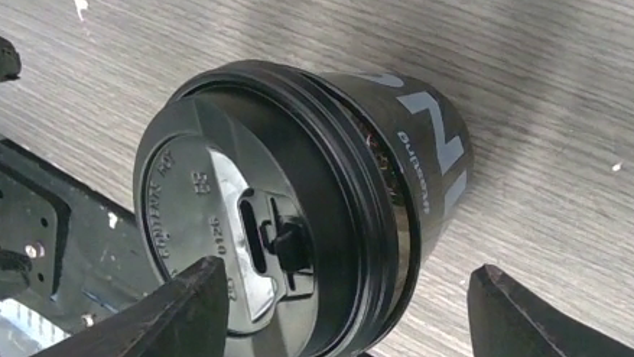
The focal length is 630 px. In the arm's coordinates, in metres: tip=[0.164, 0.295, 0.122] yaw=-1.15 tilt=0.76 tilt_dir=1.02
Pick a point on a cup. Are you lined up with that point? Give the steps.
Cup: pixel (292, 207)
Where the gripper would land if lowered vertically: (347, 275)
Error right in the picture ≈ -0.012 m
Error up in the picture ≈ 0.016 m
Picture right, in the arm's axes = (cos(yaw), sin(yaw)) = (cos(-1.15), sin(-1.15)) = (0.408, -0.913)
Picture up, in the arm's axes = (-sin(yaw), cos(yaw)) = (0.913, 0.408)
Move = error right × picture right + error up × picture up = -0.012 × (0.408, -0.913) + 0.016 × (0.913, 0.408) = (0.010, 0.017) m
Goal = tip + move = (0.164, 0.295) + (0.010, 0.017) = (0.174, 0.312) m
Length of the move = √(0.010² + 0.017²) = 0.01972 m
Lined up (within 0.02 m)? 0.01972 < 0.02, so yes
